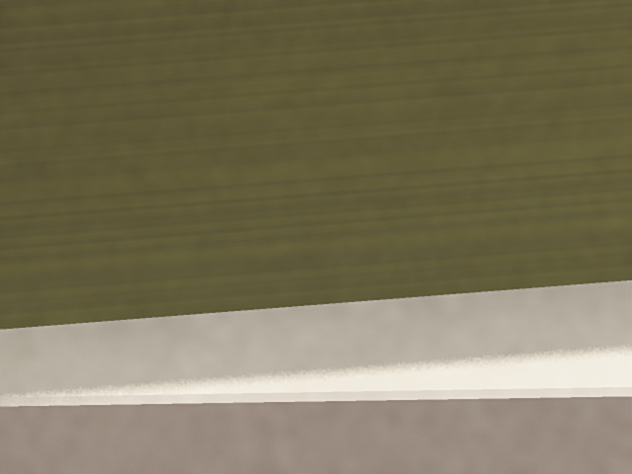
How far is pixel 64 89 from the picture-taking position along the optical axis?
656 millimetres

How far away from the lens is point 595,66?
0.66 metres

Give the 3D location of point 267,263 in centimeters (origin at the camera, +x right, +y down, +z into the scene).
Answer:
(-1.5, 0.8, 68.1)

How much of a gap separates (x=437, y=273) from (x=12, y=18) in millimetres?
155

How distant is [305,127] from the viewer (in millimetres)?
665

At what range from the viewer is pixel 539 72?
66.3 cm

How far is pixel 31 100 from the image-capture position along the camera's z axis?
65.7 centimetres

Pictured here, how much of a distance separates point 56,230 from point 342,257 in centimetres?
8.9

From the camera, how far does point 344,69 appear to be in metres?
0.66

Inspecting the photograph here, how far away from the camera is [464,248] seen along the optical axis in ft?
2.24

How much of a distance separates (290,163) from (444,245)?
56 millimetres

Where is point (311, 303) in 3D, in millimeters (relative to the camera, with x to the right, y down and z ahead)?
(-1, 21, 687)

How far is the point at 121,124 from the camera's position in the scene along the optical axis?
2.170ft

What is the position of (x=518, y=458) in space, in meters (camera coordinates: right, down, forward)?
(0.059, 0.064, 0.631)

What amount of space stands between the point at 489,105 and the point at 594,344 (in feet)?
0.26

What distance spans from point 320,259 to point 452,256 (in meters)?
0.04

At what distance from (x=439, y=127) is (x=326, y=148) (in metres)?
0.04

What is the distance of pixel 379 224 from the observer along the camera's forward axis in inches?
26.72
